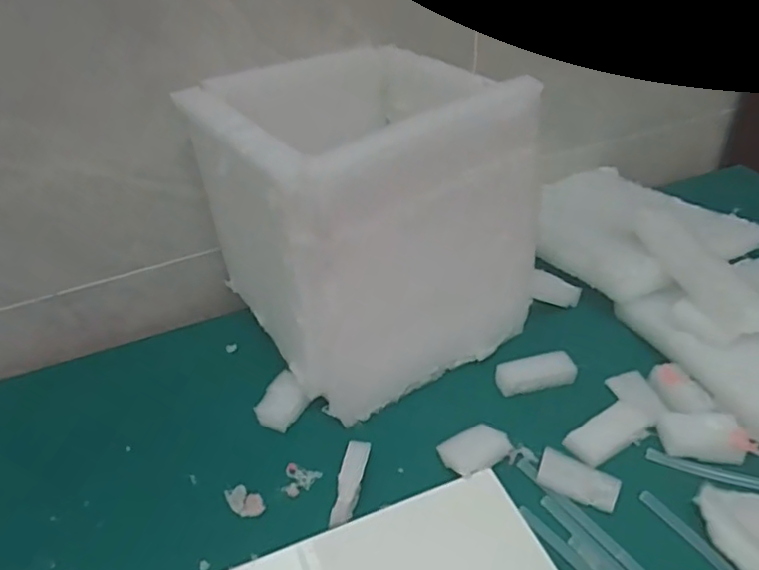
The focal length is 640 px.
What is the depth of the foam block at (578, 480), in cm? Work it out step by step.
Endpoints: (539, 463), (617, 499)
Actual span ≈ 6.1 cm
Apparent span = √((617 - 539)² + (499 - 463)²) = 86 px
Depth = focal length · actual span / apparent span = 640 · 6.1 / 86 = 45.4 cm
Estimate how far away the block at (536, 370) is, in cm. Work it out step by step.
Endpoints: (495, 382), (576, 365)
Actual span ≈ 6.9 cm
Apparent span = √((576 - 495)² + (382 - 365)²) = 83 px
Depth = focal length · actual span / apparent span = 640 · 6.9 / 83 = 53.2 cm
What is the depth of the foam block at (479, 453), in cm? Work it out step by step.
Endpoints: (445, 466), (505, 433)
Actual span ≈ 5.1 cm
Apparent span = √((505 - 445)² + (466 - 433)²) = 68 px
Depth = focal length · actual span / apparent span = 640 · 5.1 / 68 = 48.0 cm
